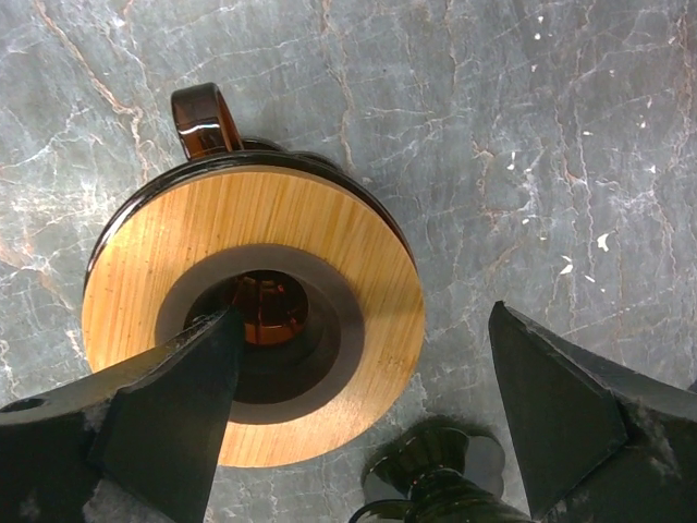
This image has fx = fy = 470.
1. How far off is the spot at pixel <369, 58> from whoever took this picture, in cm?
20.8 cm
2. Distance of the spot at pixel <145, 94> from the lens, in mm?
201 mm
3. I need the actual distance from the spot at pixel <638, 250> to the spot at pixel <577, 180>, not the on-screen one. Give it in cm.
6.4 cm
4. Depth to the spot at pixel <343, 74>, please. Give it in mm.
209 mm
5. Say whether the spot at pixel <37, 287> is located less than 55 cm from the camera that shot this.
yes
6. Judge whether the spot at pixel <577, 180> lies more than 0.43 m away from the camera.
no
